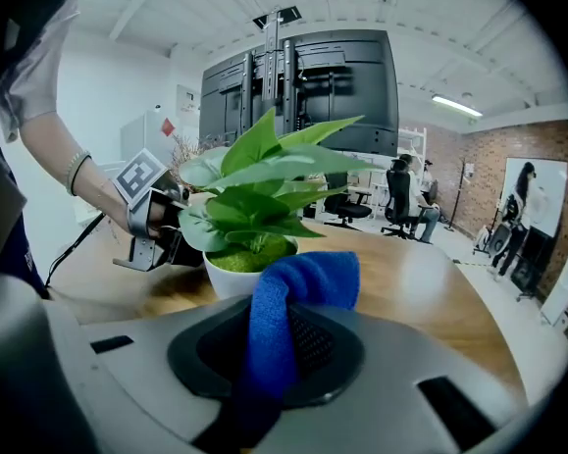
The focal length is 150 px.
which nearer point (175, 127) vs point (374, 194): Point (175, 127).
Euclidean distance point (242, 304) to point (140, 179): 0.19m.
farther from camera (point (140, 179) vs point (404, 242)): Point (404, 242).
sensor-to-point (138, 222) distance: 0.13m.
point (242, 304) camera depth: 0.09m.
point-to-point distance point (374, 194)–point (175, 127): 3.20m.
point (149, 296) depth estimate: 0.15m.
